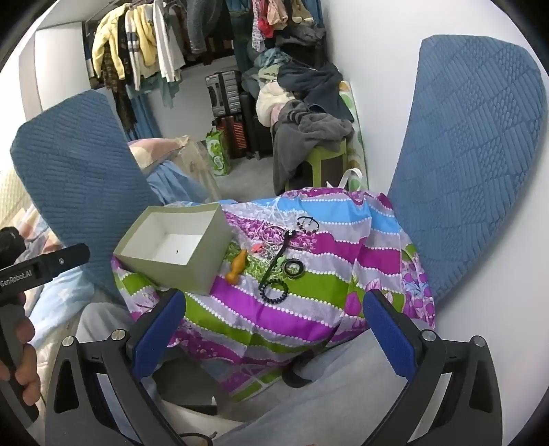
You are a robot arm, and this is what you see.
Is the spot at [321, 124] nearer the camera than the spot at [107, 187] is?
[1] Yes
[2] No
2
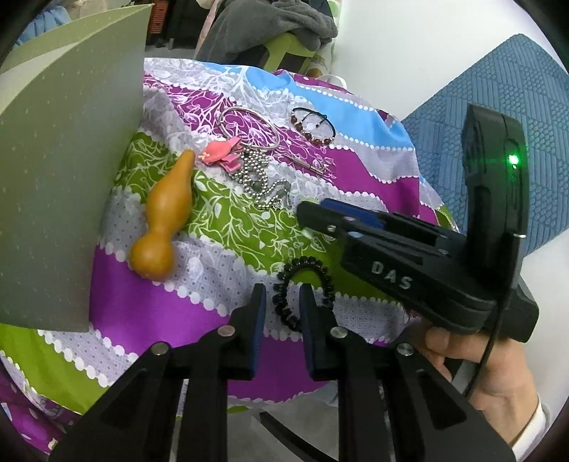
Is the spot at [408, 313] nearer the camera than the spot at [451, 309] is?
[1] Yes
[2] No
2
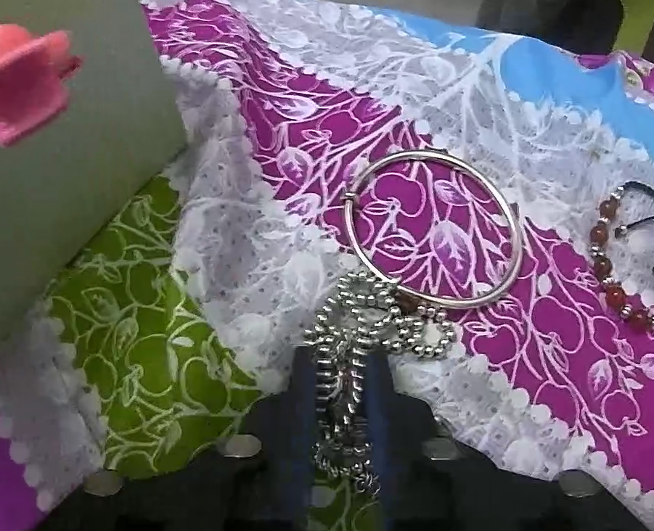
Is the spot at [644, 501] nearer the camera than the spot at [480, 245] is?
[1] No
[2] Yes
2
